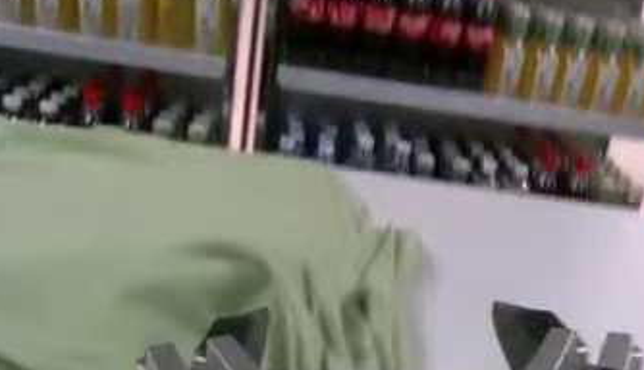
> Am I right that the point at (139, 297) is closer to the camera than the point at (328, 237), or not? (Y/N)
Y
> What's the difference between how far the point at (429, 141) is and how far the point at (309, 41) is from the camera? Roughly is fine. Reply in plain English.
My estimate is 22 cm.
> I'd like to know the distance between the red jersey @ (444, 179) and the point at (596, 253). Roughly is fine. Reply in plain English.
No red jersey in view, so I can't say.
